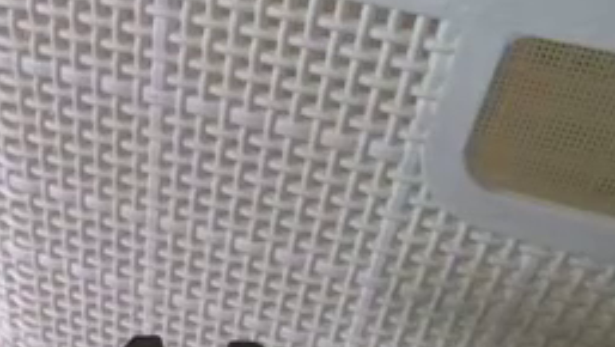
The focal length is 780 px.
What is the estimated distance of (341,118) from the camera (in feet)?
0.445

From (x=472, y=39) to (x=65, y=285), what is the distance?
102mm

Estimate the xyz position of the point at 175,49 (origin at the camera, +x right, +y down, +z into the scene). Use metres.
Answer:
(-0.023, -0.021, 0.135)

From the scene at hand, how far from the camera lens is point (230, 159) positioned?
5.66 inches

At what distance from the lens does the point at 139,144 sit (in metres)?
0.146

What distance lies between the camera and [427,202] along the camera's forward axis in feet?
0.463

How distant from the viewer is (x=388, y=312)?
155 millimetres

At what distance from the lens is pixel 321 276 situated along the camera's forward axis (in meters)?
0.154

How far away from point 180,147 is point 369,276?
0.043 meters

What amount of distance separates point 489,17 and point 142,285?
8.8 centimetres

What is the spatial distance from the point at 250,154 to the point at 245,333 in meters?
0.044

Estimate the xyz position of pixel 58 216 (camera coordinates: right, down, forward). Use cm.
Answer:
(-5.3, 0.9, 16.0)

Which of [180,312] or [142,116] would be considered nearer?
[142,116]

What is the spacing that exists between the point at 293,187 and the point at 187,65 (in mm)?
29

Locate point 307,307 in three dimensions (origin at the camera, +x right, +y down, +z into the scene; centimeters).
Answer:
(0.0, 2.7, 15.9)

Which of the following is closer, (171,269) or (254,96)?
(254,96)

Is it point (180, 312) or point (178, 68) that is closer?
point (178, 68)

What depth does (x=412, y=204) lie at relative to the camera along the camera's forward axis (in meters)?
0.142

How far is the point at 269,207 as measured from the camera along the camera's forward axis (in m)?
0.148

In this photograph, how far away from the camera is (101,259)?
16.4 centimetres

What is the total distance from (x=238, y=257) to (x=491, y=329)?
0.161 ft
